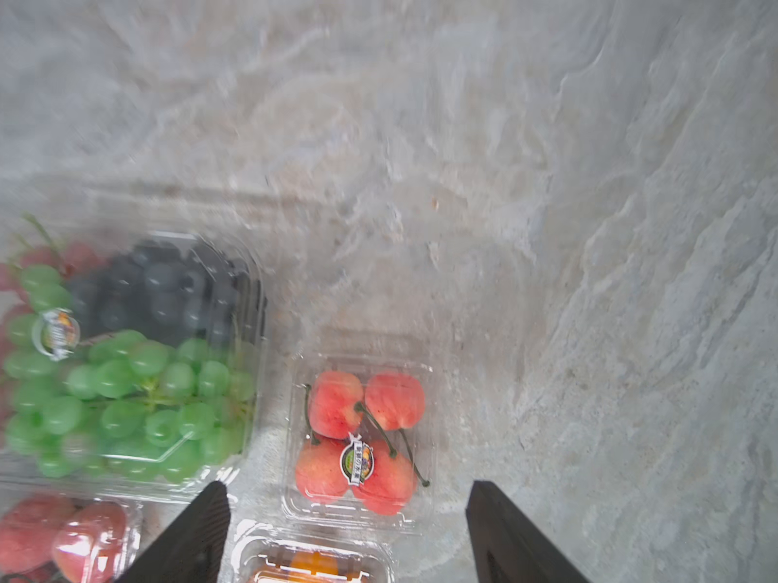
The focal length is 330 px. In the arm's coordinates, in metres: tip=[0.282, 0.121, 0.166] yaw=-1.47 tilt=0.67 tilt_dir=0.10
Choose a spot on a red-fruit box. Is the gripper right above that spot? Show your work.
Red-fruit box: pixel (357, 470)
Spot straight below the gripper: (349, 434)
Gap right in the picture ≈ 0.005 m
Gap up in the picture ≈ -0.020 m
Picture right, in the arm's axes = (cos(yaw), sin(yaw)) = (cos(-1.47), sin(-1.47)) = (0.101, -0.995)
Picture up, in the arm's axes = (-sin(yaw), cos(yaw)) = (0.995, 0.101)
Move = gap right * picture right + gap up * picture up = 0.005 * (0.101, -0.995) + (-0.020) * (0.995, 0.101) = (-0.019, -0.007) m
Target = tip + move = (0.282, 0.121) + (-0.019, -0.007) = (0.263, 0.114) m
Length of the move = sqrt((-0.019)^2 + (-0.007)^2) = 0.02025 m
Lined up (within 0.02 m)? 0.02025 >= 0.02, so no
